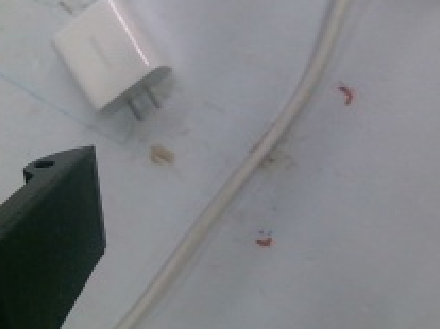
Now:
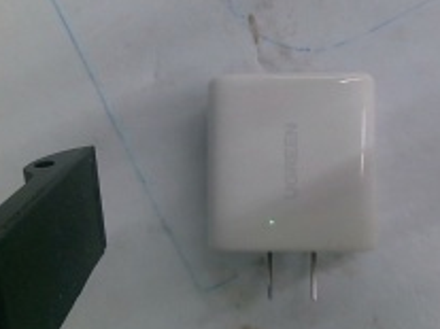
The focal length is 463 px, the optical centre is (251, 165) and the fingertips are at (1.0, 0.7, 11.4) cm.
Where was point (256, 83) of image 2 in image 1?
[69, 29]
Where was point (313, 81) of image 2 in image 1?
[91, 10]
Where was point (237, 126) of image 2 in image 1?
[72, 53]
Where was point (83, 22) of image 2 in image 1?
out of view
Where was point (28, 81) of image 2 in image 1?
out of view
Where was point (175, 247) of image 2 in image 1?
[98, 132]
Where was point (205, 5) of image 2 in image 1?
[37, 12]
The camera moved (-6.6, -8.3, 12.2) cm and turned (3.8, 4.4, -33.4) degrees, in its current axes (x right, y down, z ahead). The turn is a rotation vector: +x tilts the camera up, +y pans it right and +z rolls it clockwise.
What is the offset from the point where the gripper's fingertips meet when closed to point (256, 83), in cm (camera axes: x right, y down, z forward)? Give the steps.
Match in image 1: (69, 29)
Lens distortion: small
With the camera's turn undone = (69, 29) rotated by (-3.8, -4.4, 33.4) degrees = (132, -30)
Shift in x = 132 - 256 = -124 px
Pixels from centre = 132 - 251 = -119 px
Depth = (focal length * move right - pixels from centre * move ahead) / shift = (463 * (-6.6) - (-119) * 12.2) / (-124) = (-3055.8 - (-1451.8)) / (-124) = -1604 / (-124) = 12.9 cm
Right of the camera = (x - centre x) * depth / focal length = (256 - 251) * 12.9 / 463 = 0.1 cm
Down from the camera = (y - centre y) * depth / focal length = (83 - 165) * 12.9 / 463 = -2.3 cm
From the fingertips = (right, down, depth) - fingertips = (0.1, -2.3, 12.9) - (1.0, 0.7, 11.4) = (-0.9, -3.0, 1.5) cm
Is that point where the fingertips would close? no
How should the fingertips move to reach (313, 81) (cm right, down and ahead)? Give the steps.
Match in image 1: (91, 10)
Lens distortion: small
With the camera's turn undone = (91, 10) rotated by (-3.8, -4.4, 33.4) degrees = (161, -33)
Shift in x = 161 - 313 = -152 px
Pixels from centre = 161 - 251 = -90 px
Depth = (focal length * move right - pixels from centre * move ahead) / shift = (463 * (-6.6) - (-90) * 12.2) / (-152) = (-3055.8 - (-1098)) / (-152) = -1957.8 / (-152) = 12.9 cm
Right of the camera = (x - centre x) * depth / focal length = (313 - 251) * 12.9 / 463 = 1.7 cm
Down from the camera = (y - centre y) * depth / focal length = (81 - 165) * 12.9 / 463 = -2.3 cm
From the fingertips = (right, down, depth) - fingertips = (1.7, -2.3, 12.9) - (1.0, 0.7, 11.4) = (0.7, -3.0, 1.5) cm
Is that point where the fingertips would close? no
